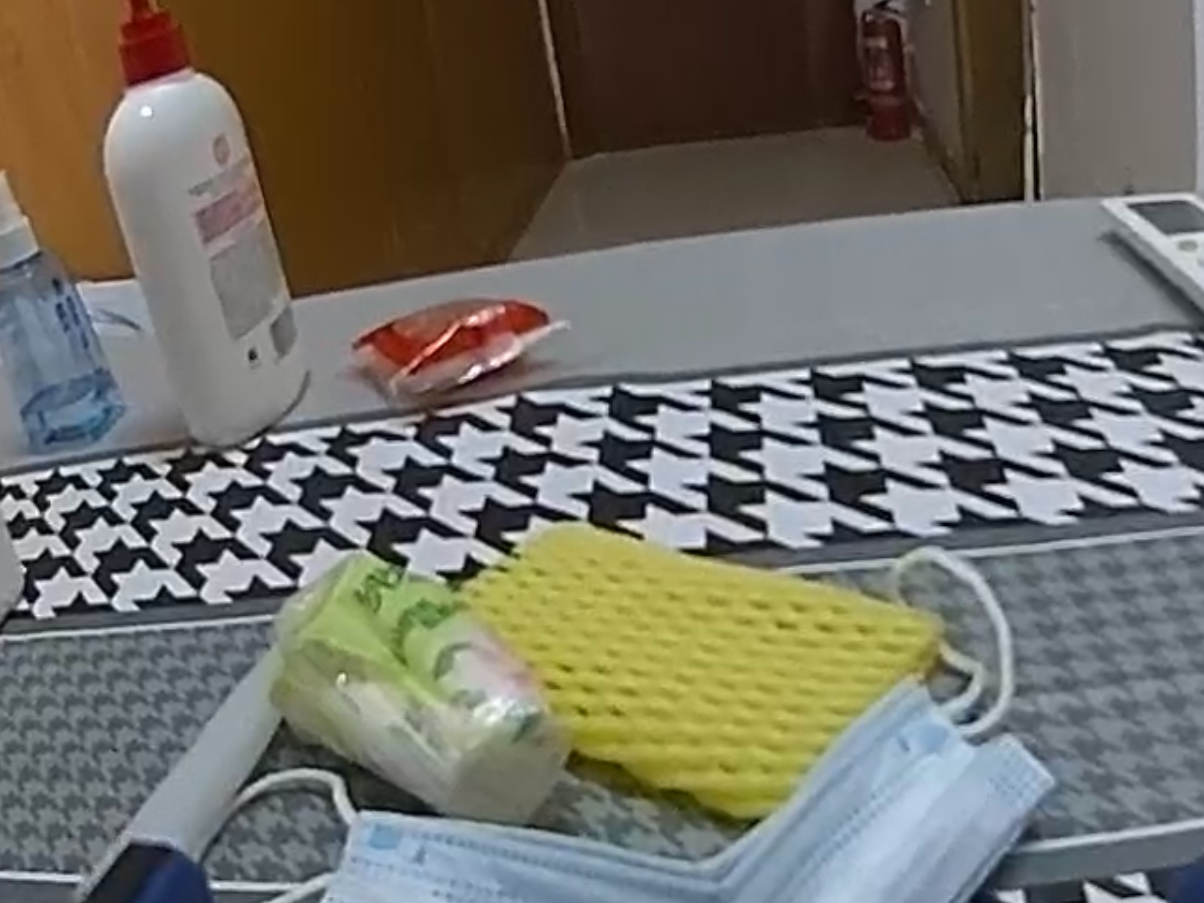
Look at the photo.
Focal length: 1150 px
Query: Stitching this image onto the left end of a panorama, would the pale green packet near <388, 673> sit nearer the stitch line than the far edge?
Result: No.
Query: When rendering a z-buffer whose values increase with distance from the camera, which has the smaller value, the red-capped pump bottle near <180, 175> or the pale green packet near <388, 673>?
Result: The pale green packet.
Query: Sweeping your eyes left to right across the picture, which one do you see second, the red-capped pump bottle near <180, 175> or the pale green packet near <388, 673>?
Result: The pale green packet.
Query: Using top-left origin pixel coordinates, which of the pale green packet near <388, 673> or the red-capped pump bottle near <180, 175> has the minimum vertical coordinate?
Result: The red-capped pump bottle.
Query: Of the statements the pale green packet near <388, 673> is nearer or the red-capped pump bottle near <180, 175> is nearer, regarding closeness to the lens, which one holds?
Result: The pale green packet is nearer.
